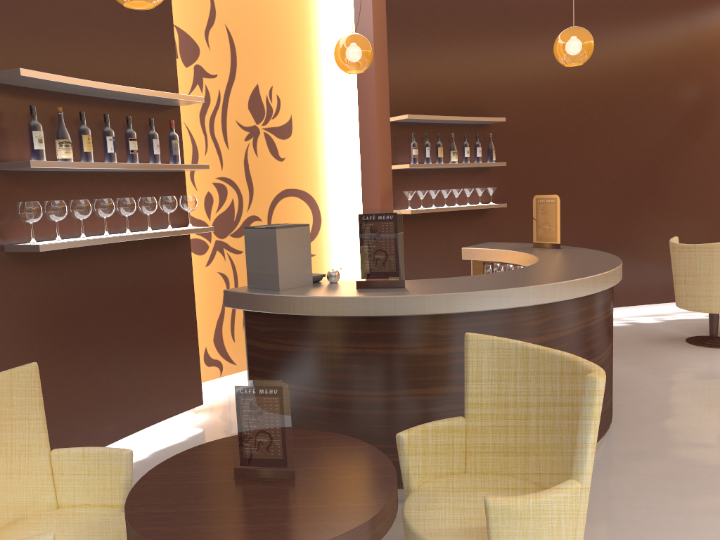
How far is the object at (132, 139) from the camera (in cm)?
385.0
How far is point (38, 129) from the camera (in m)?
3.232
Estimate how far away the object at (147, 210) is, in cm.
398.1
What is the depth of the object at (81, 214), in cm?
355.0
